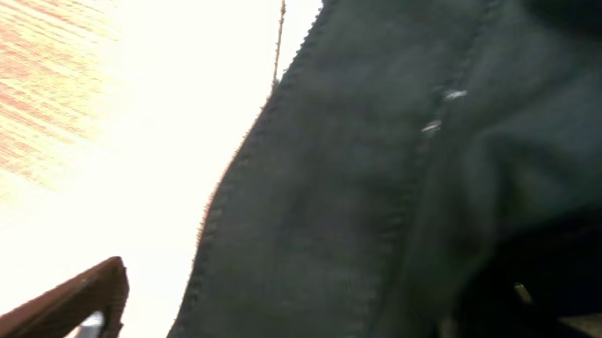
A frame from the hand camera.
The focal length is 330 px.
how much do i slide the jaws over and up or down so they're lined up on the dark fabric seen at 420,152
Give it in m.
Right 0.043 meters / up 0.030 meters.
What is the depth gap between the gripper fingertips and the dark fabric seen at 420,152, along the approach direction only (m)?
0.019 meters.
